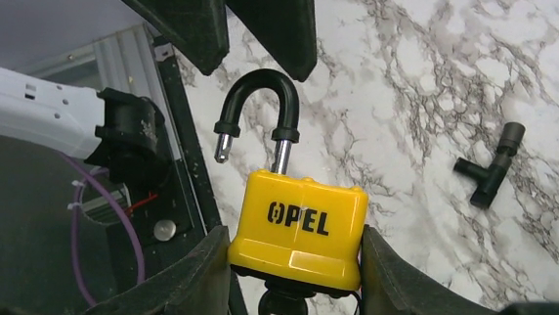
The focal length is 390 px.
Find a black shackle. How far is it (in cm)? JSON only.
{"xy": [285, 135], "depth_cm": 14.5}
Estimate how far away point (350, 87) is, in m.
0.583
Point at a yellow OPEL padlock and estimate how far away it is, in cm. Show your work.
Pixel: (296, 241)
Edge pixels: (231, 245), (363, 228)
Size in pixels = √((363 − 231)² + (245 − 228)²) = 133 px
Real size ≈ 4.5 cm
Distance from the camera = focal length × real size / size in pixels = 390 × 4.5 / 133 = 13.2 cm
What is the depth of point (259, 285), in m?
0.478
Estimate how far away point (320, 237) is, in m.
0.127
